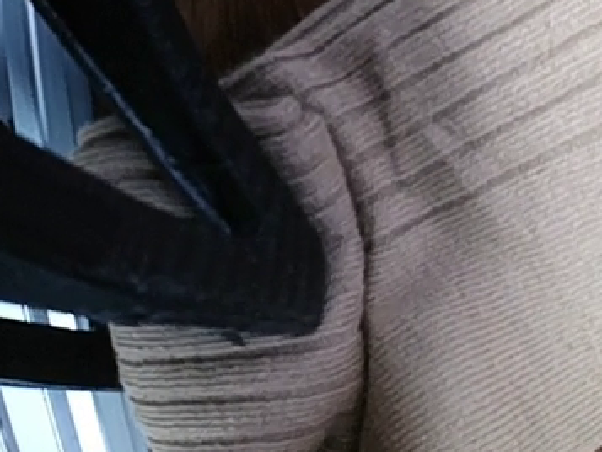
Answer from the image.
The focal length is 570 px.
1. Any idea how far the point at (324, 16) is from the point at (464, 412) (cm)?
6.4
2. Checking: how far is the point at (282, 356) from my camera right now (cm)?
7.8
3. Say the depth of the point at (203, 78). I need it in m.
0.070
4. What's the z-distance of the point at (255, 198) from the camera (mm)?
73
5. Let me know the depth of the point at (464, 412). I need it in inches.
3.2
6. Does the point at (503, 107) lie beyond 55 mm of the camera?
yes
